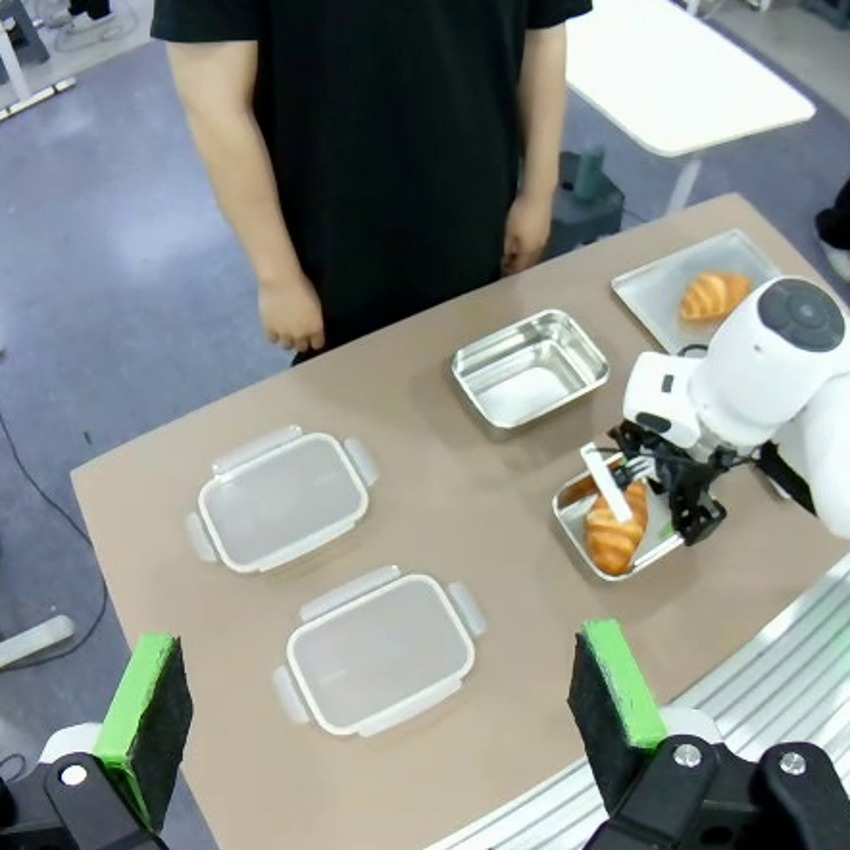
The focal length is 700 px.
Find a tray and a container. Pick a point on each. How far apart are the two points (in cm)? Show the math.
Tray: at (541, 364), depth ≈ 92.3 cm
Container: at (383, 649), depth ≈ 74.6 cm
Gap in the image plane ≈ 39.8 cm
Depth gap = 92.3 - 74.6 = 17.7 cm
Distance = √(gap in the image plane² + depth gap²) = √(39.8² + 17.7²) = 43.6 cm
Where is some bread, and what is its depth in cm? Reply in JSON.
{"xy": [618, 562], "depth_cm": 75.6}
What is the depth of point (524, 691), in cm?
72.2
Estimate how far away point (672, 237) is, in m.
1.04
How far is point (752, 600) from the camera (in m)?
0.76
